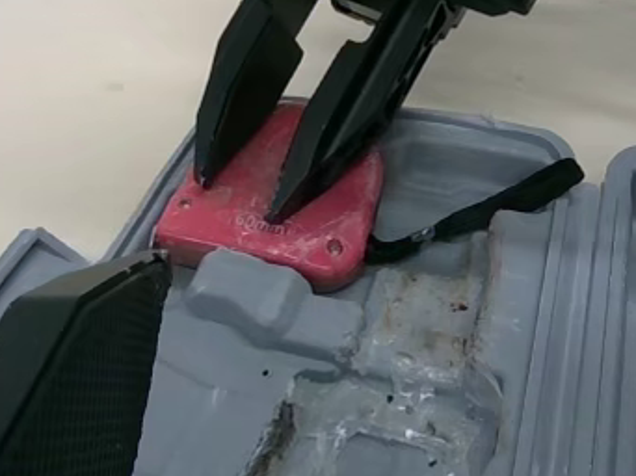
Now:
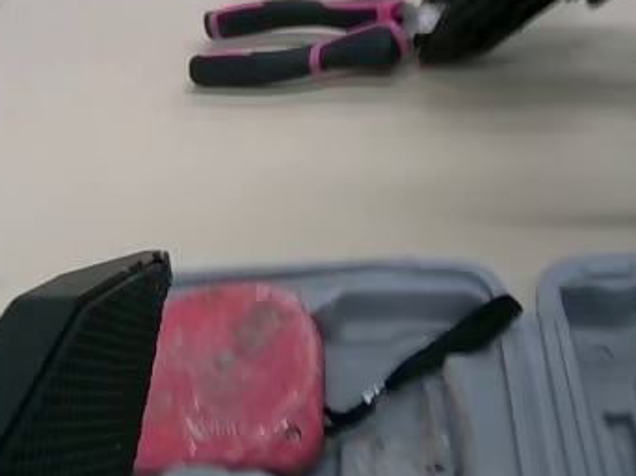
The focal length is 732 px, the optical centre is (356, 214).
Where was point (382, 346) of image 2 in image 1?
[441, 195]
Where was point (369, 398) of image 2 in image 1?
[415, 237]
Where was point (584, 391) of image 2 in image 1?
[628, 269]
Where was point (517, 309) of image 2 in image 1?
[580, 177]
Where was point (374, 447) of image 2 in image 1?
[407, 277]
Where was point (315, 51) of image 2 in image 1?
out of view
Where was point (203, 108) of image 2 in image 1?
out of view
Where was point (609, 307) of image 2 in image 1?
out of view
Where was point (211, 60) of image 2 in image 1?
out of view
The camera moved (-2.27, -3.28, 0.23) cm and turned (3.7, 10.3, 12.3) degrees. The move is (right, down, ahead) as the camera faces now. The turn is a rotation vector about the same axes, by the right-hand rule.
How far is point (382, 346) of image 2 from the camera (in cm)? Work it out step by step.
Same point in image 1: (441, 195)
Lens distortion: small
With the camera's turn undone = (441, 195) rotated by (-3.7, -10.3, -12.3) degrees = (309, 239)
Parallax in y = 239 − 346 = -107 px
Pixels from centre = 239 − 214 = 25 px
Depth = (focal length × move down − pixels from centre × move ahead) ÷ parallax = (732 × (-3.28) − 25 × 0.23) ÷ (-107) = (-2400.96 − 5.75) ÷ (-107) = -2406.71 ÷ (-107) = 22.5 cm
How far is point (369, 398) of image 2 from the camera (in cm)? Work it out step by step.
Same point in image 1: (415, 237)
Lens distortion: small
With the camera's turn undone = (415, 237) rotated by (-3.7, -10.3, -12.3) degrees = (293, 285)
Parallax in y = 285 − 398 = -113 px
Pixels from centre = 285 − 214 = 71 px
Depth = (focal length × move down − pixels from centre × move ahead) ÷ parallax = (732 × (-3.28) − 71 × 0.23) ÷ (-113) = (-2400.96 − 16.33) ÷ (-113) = -2417.29 ÷ (-113) = 21.4 cm
